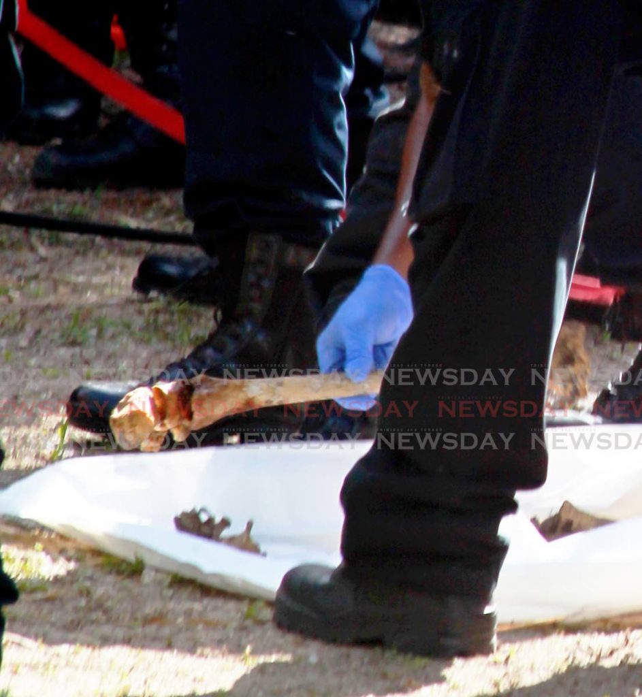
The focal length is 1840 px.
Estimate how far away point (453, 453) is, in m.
1.89
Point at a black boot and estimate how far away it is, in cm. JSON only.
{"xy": [238, 337], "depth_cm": 264.9}
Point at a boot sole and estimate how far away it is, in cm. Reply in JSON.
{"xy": [395, 629], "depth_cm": 195.3}
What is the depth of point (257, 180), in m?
2.63
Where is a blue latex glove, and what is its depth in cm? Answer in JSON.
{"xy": [367, 328], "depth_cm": 228.2}
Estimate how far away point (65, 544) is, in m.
2.22
